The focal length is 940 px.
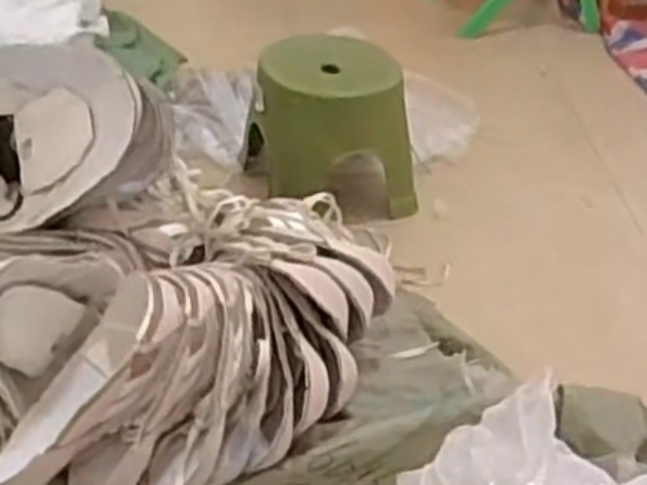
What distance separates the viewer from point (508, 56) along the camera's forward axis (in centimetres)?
231.8

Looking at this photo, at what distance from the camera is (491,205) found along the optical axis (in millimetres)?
1680

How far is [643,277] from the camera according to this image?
4.770 ft

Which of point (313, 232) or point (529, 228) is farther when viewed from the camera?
point (529, 228)

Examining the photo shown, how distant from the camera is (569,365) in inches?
49.97

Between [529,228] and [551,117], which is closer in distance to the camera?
[529,228]

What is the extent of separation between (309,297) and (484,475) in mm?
285

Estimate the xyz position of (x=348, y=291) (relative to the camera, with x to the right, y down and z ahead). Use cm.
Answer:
(2.4, 4.7, 90.9)

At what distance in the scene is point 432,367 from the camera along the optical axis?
3.261 ft

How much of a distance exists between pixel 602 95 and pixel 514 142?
34.0cm

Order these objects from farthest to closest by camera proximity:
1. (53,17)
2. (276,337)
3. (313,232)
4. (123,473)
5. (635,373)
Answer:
(53,17) → (635,373) → (313,232) → (276,337) → (123,473)

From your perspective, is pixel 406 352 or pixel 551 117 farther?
pixel 551 117

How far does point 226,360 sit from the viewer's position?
31.94 inches

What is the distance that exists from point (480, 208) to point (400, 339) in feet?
2.163

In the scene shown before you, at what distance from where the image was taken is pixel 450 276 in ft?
4.804

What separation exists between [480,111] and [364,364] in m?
1.105

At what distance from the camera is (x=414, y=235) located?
156.5 centimetres

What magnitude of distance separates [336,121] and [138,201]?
1.777 ft

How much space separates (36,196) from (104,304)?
0.164 meters

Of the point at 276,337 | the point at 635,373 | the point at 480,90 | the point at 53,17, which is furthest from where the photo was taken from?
the point at 480,90

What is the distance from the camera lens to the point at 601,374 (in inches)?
48.87

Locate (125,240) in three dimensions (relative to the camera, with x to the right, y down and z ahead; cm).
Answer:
(-20.9, -0.2, 99.4)

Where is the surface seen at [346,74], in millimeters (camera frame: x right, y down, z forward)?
(38, -276, 1581)
